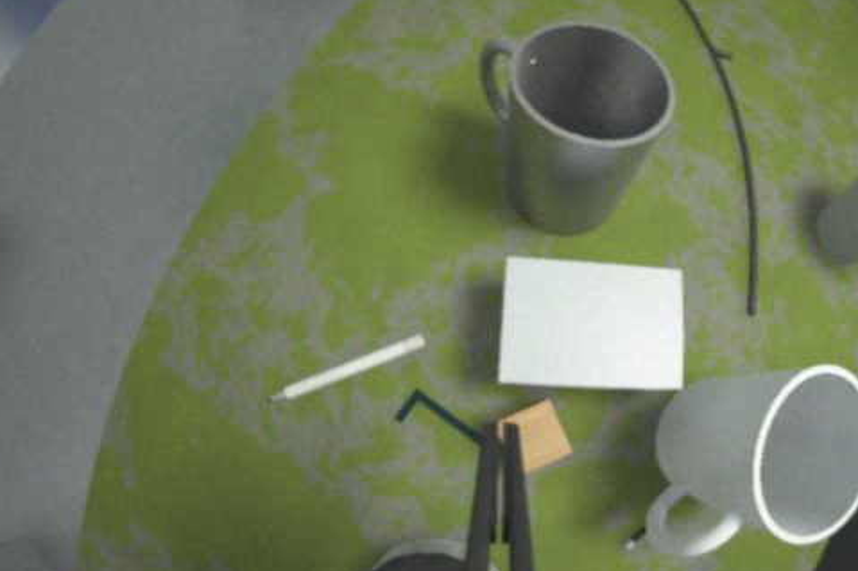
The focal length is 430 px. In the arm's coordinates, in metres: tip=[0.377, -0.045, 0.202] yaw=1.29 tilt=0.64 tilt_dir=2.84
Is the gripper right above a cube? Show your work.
Cube: at (538, 434)
Going straight down, the gripper lands at: (497, 409)
Error right in the image ≈ 0.021 m
Error up in the image ≈ -0.013 m
Image right, in the arm's axes = (cos(yaw), sin(yaw)) = (cos(1.29), sin(1.29)) = (0.277, 0.961)
Image up, in the arm's axes = (-sin(yaw), cos(yaw)) = (-0.961, 0.277)
Move = error right × image right + error up × image up = 0.021 × (0.277, 0.961) + (-0.013) × (-0.961, 0.277) = (0.018, 0.017) m
Goal = tip + move = (0.377, -0.045) + (0.018, 0.017) = (0.395, -0.028) m
Length of the move = √(0.018² + 0.017²) = 0.025 m
Lined up (within 0.02 m)? 0.025 ≥ 0.02, so no
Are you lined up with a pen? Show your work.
Pen: at (350, 367)
Going straight down, the gripper lands at: (497, 409)
Error right in the image ≈ -0.090 m
Error up in the image ≈ 0.022 m
Image right, in the arm's axes = (cos(yaw), sin(yaw)) = (cos(1.29), sin(1.29)) = (0.277, 0.961)
Image up, in the arm's axes = (-sin(yaw), cos(yaw)) = (-0.961, 0.277)
Move = error right × image right + error up × image up = -0.090 × (0.277, 0.961) + 0.022 × (-0.961, 0.277) = (-0.046, -0.080) m
Goal = tip + move = (0.377, -0.045) + (-0.046, -0.080) = (0.331, -0.125) m
Length of the move = √((-0.046)² + (-0.080)²) = 0.092 m
Lined up (within 0.02 m)? 0.092 ≥ 0.02, so no
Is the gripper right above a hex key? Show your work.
Hex key: at (439, 412)
Going straight down, the gripper lands at: (497, 409)
Error right in the image ≈ -0.035 m
Error up in the image ≈ -0.003 m
Image right, in the arm's axes = (cos(yaw), sin(yaw)) = (cos(1.29), sin(1.29)) = (0.277, 0.961)
Image up, in the arm's axes = (-sin(yaw), cos(yaw)) = (-0.961, 0.277)
Move = error right × image right + error up × image up = -0.035 × (0.277, 0.961) + (-0.003) × (-0.961, 0.277) = (-0.007, -0.034) m
Goal = tip + move = (0.377, -0.045) + (-0.007, -0.034) = (0.370, -0.079) m
Length of the move = √((-0.007)² + (-0.034)²) = 0.035 m
Lined up (within 0.02 m)? 0.035 ≥ 0.02, so no
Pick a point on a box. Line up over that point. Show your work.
Box: at (592, 326)
Going straight down, the gripper lands at: (497, 409)
Error right in the image ≈ 0.047 m
Error up in the image ≈ 0.043 m
Image right, in the arm's axes = (cos(yaw), sin(yaw)) = (cos(1.29), sin(1.29)) = (0.277, 0.961)
Image up, in the arm's axes = (-sin(yaw), cos(yaw)) = (-0.961, 0.277)
Move = error right × image right + error up × image up = 0.047 × (0.277, 0.961) + 0.043 × (-0.961, 0.277) = (-0.028, 0.057) m
Goal = tip + move = (0.377, -0.045) + (-0.028, 0.057) = (0.349, 0.012) m
Length of the move = √((-0.028)² + 0.057²) = 0.064 m
Lined up before the move (within 0.02 m)? 0.064 ≥ 0.02, so no
